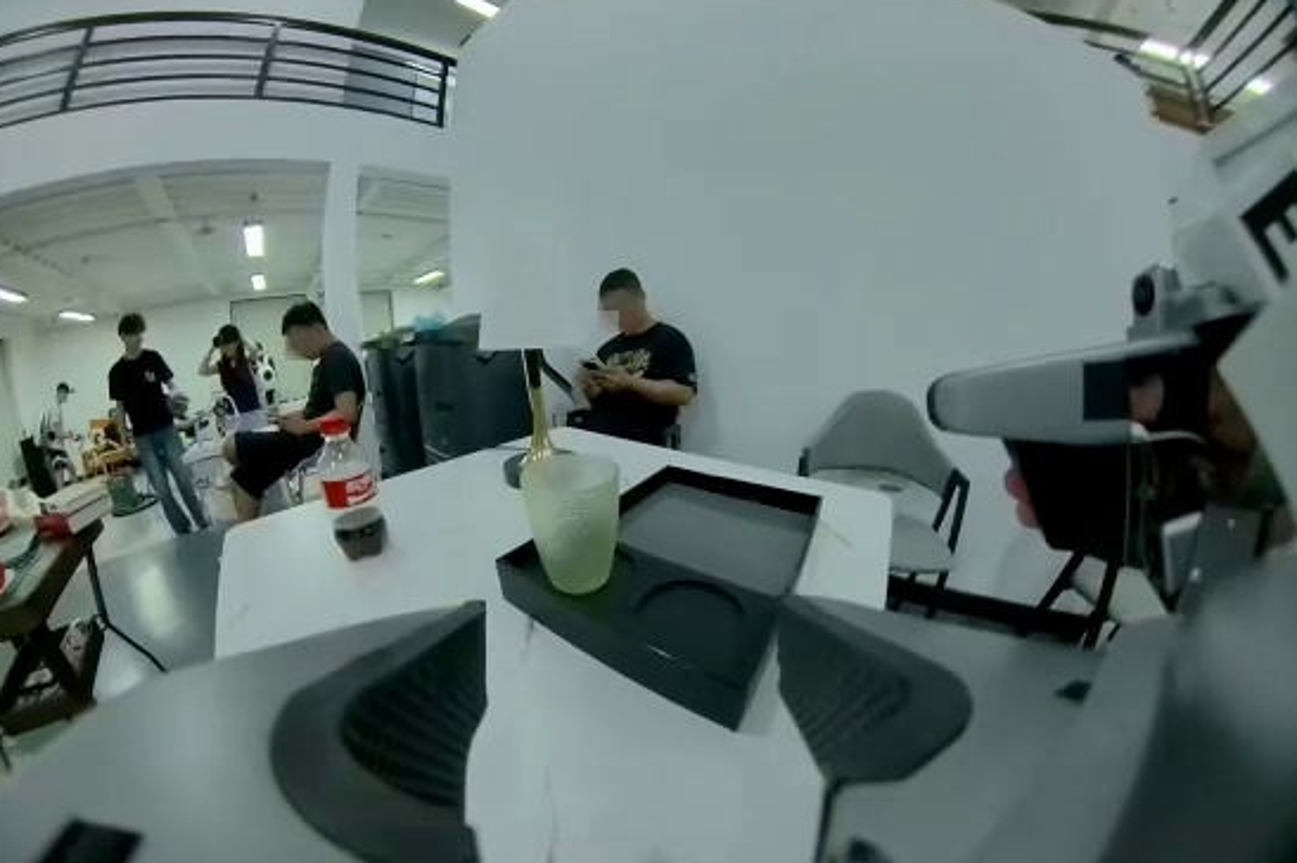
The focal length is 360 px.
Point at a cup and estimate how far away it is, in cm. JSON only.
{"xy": [572, 506], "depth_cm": 25.3}
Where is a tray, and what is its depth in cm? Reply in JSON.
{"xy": [710, 558], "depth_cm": 34.8}
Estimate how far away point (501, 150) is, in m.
1.980
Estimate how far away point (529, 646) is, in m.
0.253
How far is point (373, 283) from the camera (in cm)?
554.1
